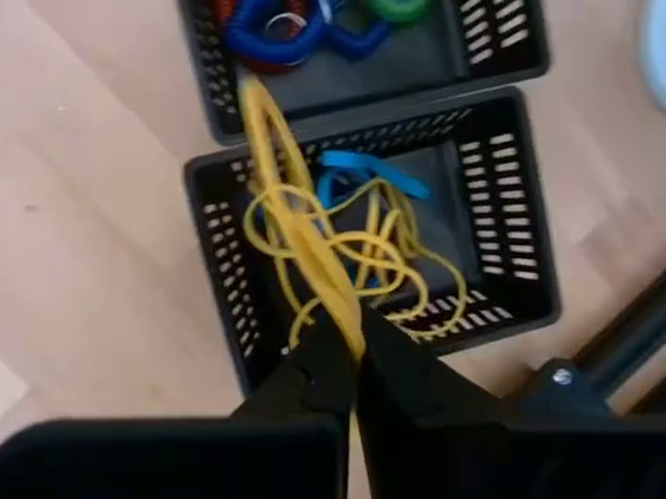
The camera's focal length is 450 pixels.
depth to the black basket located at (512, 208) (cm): 22.9
